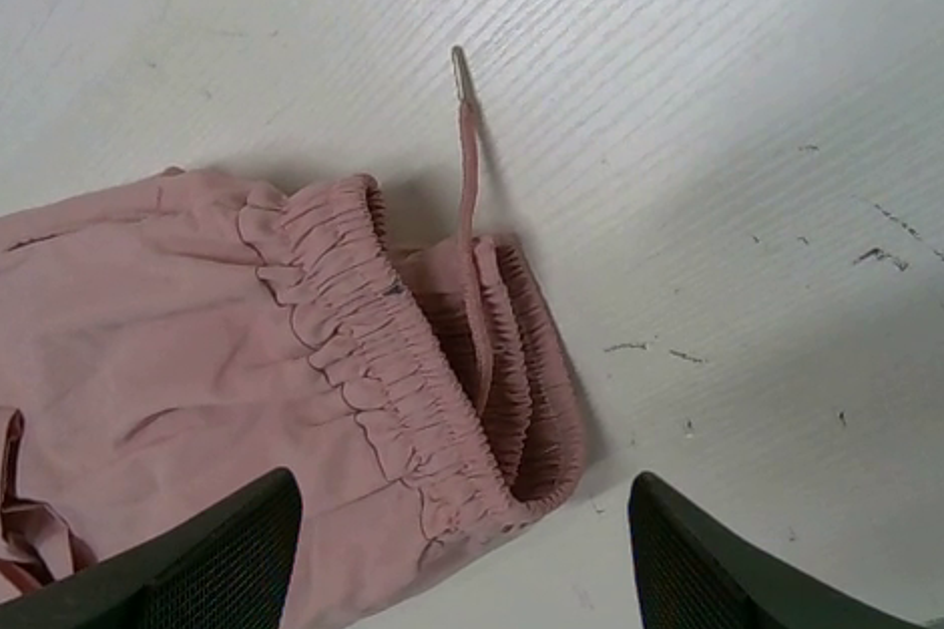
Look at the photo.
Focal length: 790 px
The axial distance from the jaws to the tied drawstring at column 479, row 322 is 11 centimetres.
